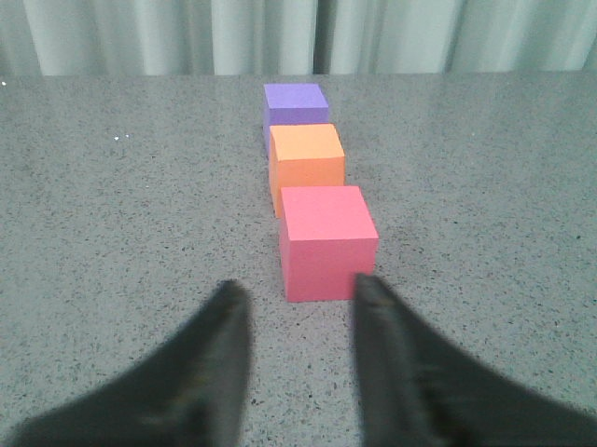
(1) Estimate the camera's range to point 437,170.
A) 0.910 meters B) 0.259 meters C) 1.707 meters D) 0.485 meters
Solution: D
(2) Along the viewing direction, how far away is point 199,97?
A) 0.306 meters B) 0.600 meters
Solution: B
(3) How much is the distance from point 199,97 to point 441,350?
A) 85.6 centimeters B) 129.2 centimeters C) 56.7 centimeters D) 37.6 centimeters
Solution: C
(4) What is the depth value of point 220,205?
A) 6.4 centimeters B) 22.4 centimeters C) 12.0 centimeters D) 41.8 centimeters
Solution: D
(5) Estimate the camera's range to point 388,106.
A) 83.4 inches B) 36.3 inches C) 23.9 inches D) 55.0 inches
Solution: C
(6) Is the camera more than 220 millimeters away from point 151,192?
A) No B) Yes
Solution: B
